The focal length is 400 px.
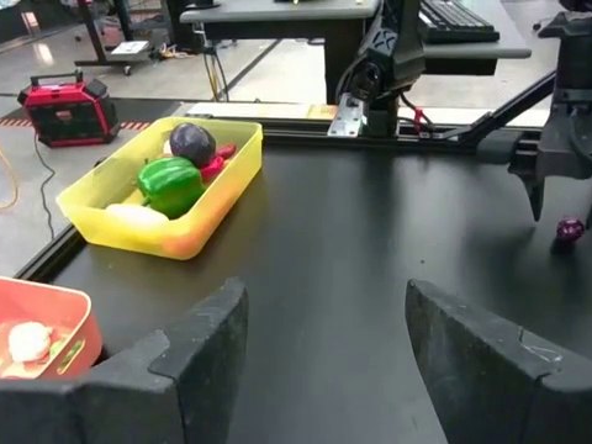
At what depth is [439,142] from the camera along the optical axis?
62.7 centimetres

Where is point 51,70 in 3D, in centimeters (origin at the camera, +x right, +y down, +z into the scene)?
(-247.4, -152.6, 398.6)

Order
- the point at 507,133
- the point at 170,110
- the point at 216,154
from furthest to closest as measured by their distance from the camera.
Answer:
the point at 170,110
the point at 216,154
the point at 507,133

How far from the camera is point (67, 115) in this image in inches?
101.49

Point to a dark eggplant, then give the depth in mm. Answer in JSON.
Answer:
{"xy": [190, 141], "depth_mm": 557}

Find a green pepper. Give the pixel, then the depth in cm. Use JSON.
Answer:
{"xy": [168, 183], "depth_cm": 50.3}

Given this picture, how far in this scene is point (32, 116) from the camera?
257.8 centimetres

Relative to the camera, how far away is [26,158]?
2635 millimetres

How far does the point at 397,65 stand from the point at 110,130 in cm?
259.8

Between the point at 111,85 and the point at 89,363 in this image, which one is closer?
the point at 89,363

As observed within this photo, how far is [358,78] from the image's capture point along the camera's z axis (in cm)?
61.4

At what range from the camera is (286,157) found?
0.652 metres

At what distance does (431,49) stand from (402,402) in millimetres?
777

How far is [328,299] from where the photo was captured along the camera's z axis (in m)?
0.414

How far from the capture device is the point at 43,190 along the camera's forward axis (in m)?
2.287

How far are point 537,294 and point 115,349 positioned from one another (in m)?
0.421

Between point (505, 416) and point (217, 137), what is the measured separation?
62.3cm

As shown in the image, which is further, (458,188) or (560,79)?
(458,188)

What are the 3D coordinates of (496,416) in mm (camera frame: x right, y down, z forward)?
(34, 33, 66)
